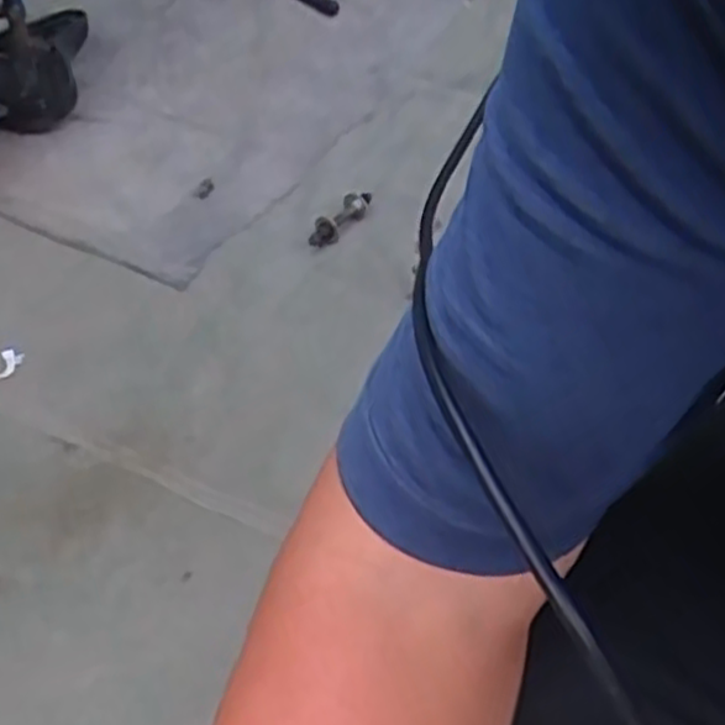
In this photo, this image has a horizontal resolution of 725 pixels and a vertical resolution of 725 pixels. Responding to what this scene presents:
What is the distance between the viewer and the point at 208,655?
815mm

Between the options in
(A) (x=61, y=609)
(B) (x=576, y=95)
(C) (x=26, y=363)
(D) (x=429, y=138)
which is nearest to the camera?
(B) (x=576, y=95)

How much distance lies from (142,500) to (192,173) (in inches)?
20.07

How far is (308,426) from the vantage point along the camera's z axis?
1.004 m

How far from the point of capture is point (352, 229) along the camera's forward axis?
114.0 cm

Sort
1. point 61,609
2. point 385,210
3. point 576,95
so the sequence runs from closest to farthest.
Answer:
1. point 576,95
2. point 61,609
3. point 385,210

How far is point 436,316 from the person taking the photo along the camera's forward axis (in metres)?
0.250

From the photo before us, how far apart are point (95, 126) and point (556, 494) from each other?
3.870 feet

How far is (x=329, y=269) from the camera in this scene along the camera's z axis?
112.0 cm

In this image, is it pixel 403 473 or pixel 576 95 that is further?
pixel 403 473

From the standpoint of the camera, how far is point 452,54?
1460mm

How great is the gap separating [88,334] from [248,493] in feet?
1.046

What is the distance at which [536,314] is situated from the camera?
22.4cm

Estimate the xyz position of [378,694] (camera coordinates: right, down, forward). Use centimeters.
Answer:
(0.5, 9.9, 26.2)

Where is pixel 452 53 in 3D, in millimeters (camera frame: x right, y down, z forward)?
(151, -516, 1462)

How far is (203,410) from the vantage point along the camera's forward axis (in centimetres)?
100.4

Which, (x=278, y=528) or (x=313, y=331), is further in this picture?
(x=313, y=331)

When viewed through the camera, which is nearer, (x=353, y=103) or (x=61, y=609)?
(x=61, y=609)

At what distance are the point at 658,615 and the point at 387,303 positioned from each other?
0.708 m

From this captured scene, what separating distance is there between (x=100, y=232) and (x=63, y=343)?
0.209 meters

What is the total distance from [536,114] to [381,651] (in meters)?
0.160

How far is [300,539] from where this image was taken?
0.287 m

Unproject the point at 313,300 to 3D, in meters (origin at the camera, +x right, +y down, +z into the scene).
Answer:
(-0.062, -0.077, 1.095)
